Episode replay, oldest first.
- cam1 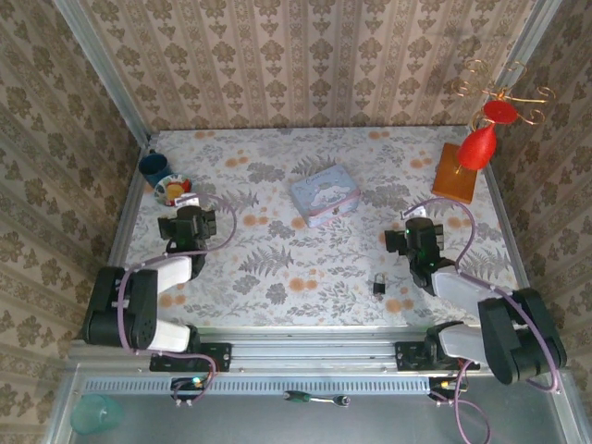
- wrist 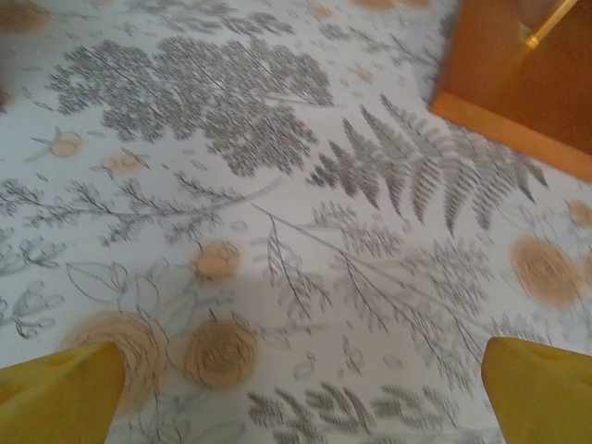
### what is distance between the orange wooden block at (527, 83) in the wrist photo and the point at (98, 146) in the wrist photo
~270 millimeters

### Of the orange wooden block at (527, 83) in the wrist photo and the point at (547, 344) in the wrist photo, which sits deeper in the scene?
the orange wooden block at (527, 83) in the wrist photo

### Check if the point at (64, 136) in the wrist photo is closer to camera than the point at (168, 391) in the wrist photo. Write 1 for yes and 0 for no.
0

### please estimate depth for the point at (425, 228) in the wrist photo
~193 millimeters

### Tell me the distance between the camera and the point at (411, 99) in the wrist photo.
~238 millimeters

